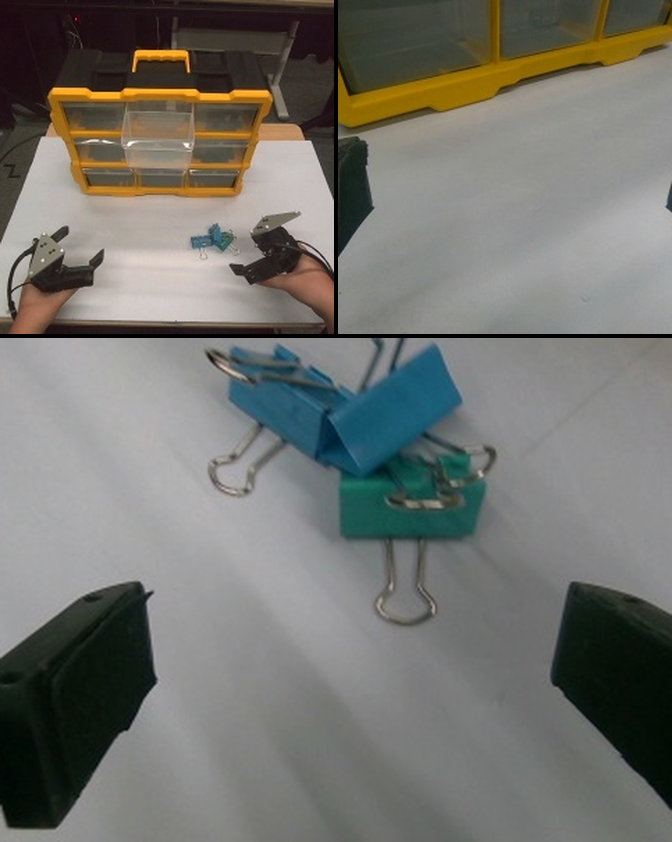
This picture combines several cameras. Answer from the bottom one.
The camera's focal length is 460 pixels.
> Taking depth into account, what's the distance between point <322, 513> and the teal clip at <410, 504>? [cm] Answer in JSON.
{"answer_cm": 3}
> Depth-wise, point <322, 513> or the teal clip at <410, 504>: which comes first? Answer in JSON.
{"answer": "teal clip at <410, 504>"}
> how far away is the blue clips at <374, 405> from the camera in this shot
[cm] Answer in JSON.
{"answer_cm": 13}
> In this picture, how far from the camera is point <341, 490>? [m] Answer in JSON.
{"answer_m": 0.13}
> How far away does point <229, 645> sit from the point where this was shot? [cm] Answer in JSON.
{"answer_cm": 14}
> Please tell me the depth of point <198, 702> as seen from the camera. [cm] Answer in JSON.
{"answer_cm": 14}
